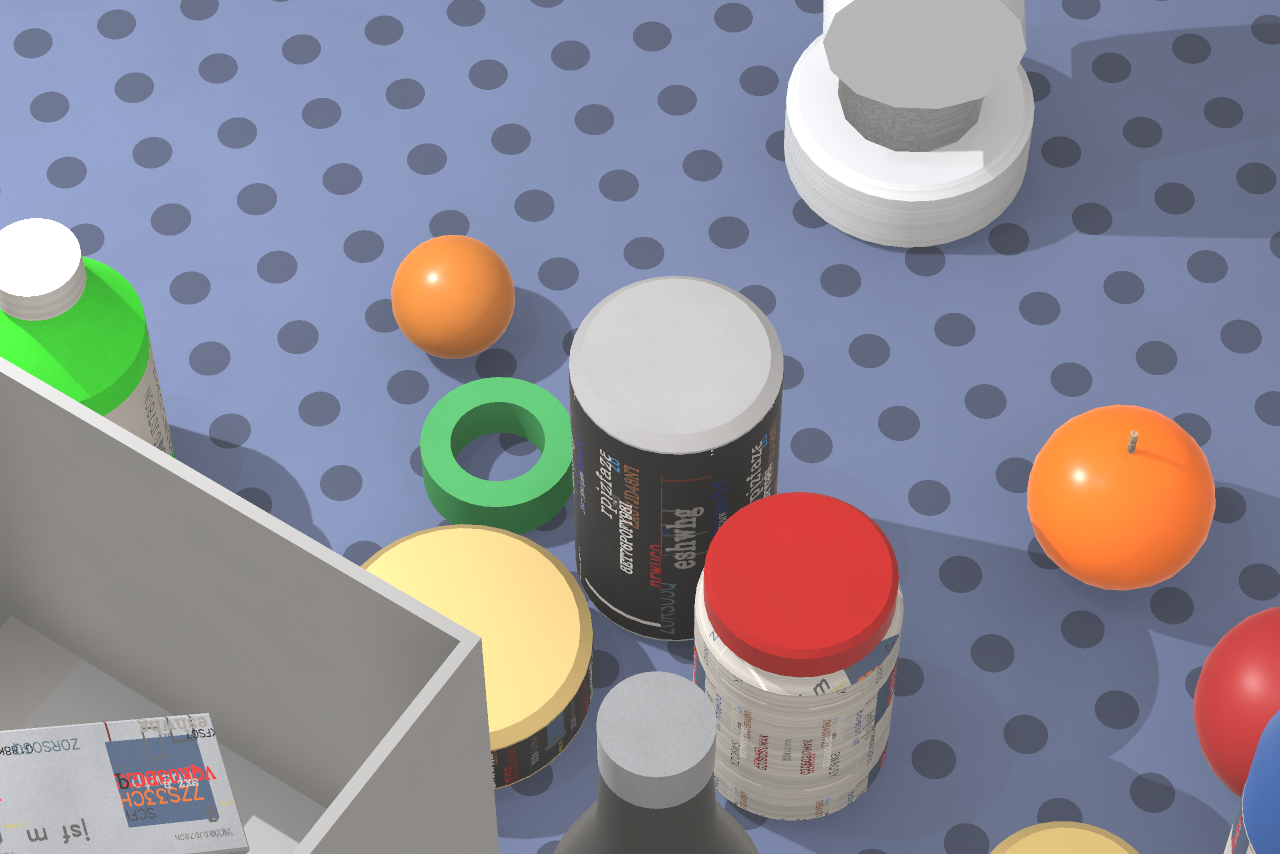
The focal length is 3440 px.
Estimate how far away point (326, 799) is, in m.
1.09
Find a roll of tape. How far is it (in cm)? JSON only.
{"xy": [489, 416], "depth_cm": 117.4}
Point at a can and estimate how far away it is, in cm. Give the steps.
Pixel: (667, 441)
Edge pixels: (572, 458), (778, 458)
Size in pixels = 778 - 572 = 206 px
True size ≈ 6.4 cm
Distance from the camera = focal length * true size / size in pixels = 3440 * 6.4 / 206 = 106.9 cm
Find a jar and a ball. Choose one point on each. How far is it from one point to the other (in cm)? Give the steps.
Jar: pixel (798, 653), depth ≈ 101.2 cm
Ball: pixel (453, 296), depth ≈ 116.7 cm
Gap in the image plane ≈ 15.6 cm
Depth gap = 116.7 - 101.2 = 15.5 cm
Straight-line distance = sqrt(gap in the image plane^2 + depth gap^2) = sqrt(15.6^2 + 15.5^2) = 22.0 cm
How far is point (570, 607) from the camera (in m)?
1.10
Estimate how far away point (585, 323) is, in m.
1.06
